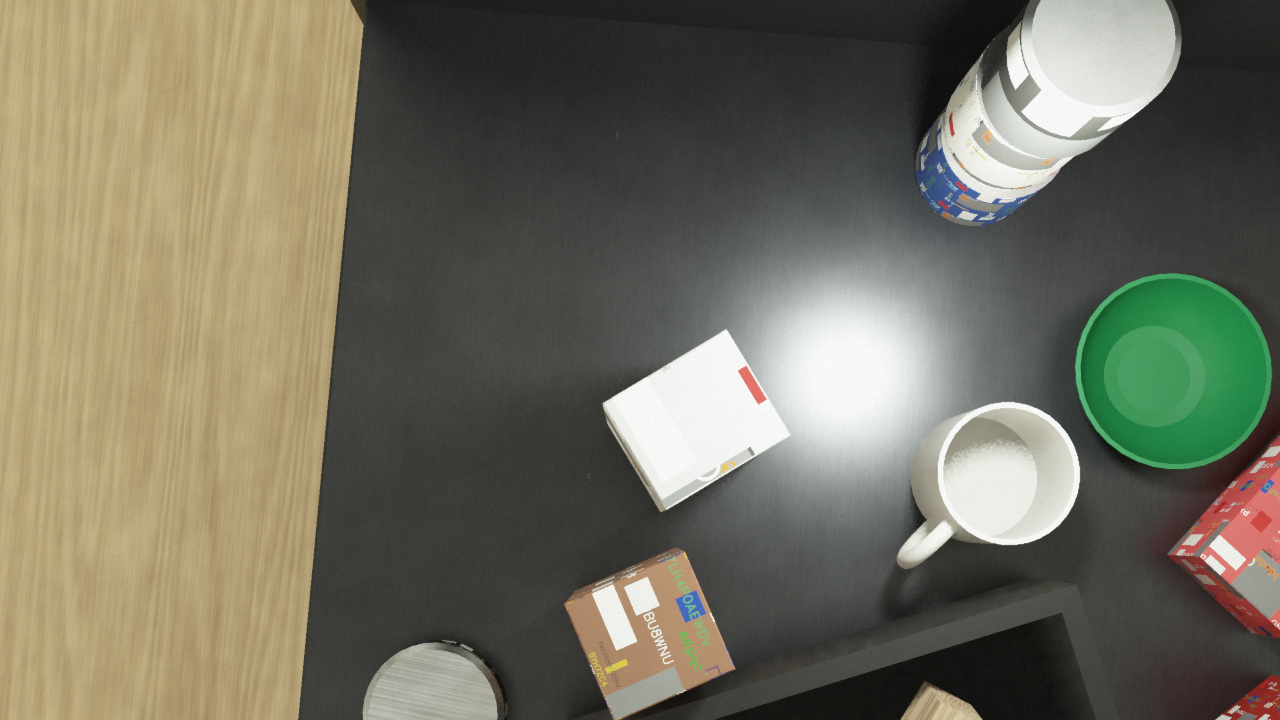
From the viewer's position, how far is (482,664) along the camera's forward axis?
3.763 feet

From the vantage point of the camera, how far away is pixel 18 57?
2.128m

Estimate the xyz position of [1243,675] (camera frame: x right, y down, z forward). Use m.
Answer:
(0.372, 0.195, 1.180)

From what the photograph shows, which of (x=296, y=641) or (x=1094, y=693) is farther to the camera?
(x=296, y=641)

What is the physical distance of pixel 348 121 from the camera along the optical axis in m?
2.123

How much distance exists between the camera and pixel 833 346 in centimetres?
119.6

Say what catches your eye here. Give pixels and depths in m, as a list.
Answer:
- mug (991,479): 1.186 m
- box (648,633): 0.985 m

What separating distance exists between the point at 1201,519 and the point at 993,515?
0.128 m

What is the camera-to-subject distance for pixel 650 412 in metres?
0.990

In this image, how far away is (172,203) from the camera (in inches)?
83.25

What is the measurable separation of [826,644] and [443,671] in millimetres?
231

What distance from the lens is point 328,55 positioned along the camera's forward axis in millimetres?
2129

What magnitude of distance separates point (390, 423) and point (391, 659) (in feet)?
0.482

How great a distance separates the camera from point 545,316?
1197mm

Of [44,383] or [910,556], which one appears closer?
[910,556]

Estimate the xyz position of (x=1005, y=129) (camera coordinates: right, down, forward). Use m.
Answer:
(0.185, -0.116, 0.967)

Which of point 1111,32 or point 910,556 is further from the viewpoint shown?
point 910,556

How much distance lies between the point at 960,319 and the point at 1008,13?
0.193 m
